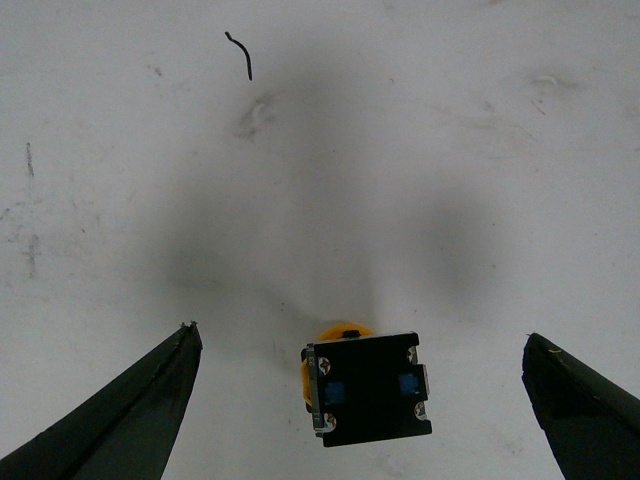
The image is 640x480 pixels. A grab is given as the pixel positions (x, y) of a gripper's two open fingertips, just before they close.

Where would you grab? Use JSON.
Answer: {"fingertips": [[272, 387], [433, 369]]}

